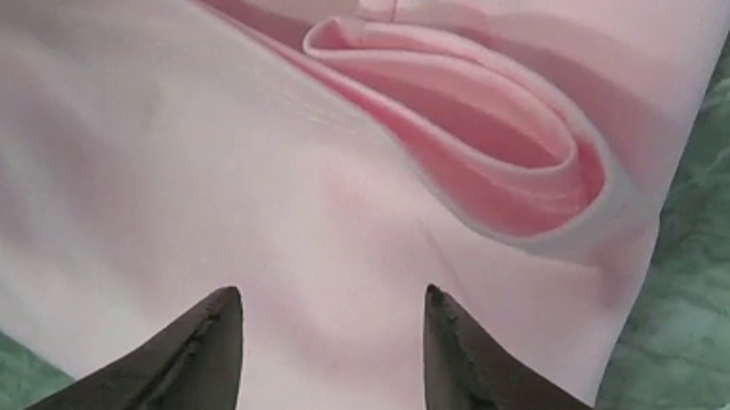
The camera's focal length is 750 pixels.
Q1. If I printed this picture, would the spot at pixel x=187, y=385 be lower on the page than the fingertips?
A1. Yes.

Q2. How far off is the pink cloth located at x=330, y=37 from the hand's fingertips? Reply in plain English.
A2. Straight-line range from the fingertips to the pink cloth located at x=330, y=37: 6.8 centimetres.

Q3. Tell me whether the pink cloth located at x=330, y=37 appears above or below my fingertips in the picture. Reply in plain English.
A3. The pink cloth located at x=330, y=37 appears above the fingertips in the picture.

